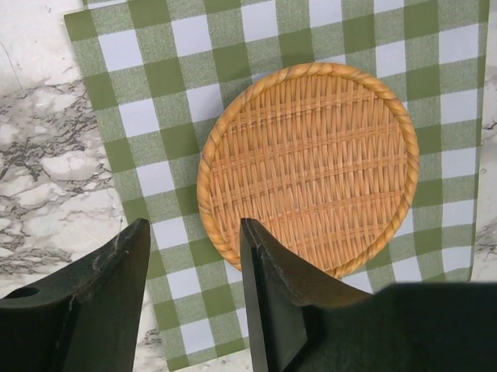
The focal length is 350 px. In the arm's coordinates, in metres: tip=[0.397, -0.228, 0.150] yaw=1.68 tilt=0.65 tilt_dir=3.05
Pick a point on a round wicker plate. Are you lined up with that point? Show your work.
Round wicker plate: at (309, 166)
Spot straight below the gripper: (178, 168)
Error right in the image ≈ 0.104 m
Error up in the image ≈ 0.000 m
Image right, in the arm's axes = (cos(yaw), sin(yaw)) = (cos(1.68), sin(1.68)) = (-0.109, 0.994)
Image up, in the arm's axes = (-sin(yaw), cos(yaw)) = (-0.994, -0.109)
Move = error right × image right + error up × image up = 0.104 × (-0.109, 0.994) + 0.000 × (-0.994, -0.109) = (-0.011, 0.103) m
New position = tip + move = (0.397, -0.228) + (-0.011, 0.103) = (0.386, -0.125) m
Length of the move = √((-0.011)² + 0.103²) = 0.104 m
Lined up (within 0.02 m)? 0.104 ≥ 0.02, so no
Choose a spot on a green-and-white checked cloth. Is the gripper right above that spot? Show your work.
Green-and-white checked cloth: at (176, 48)
Spot straight below the gripper: (178, 168)
Error right in the image ≈ 0.000 m
Error up in the image ≈ 0.086 m
Image right, in the arm's axes = (cos(yaw), sin(yaw)) = (cos(1.68), sin(1.68)) = (-0.109, 0.994)
Image up, in the arm's axes = (-sin(yaw), cos(yaw)) = (-0.994, -0.109)
Move = error right × image right + error up × image up = 0.000 × (-0.109, 0.994) + 0.086 × (-0.994, -0.109) = (-0.085, -0.009) m
New position = tip + move = (0.397, -0.228) + (-0.085, -0.009) = (0.312, -0.237) m
Length of the move = √((-0.085)² + (-0.009)²) = 0.085 m
Lined up (within 0.02 m)? 0.085 ≥ 0.02, so no
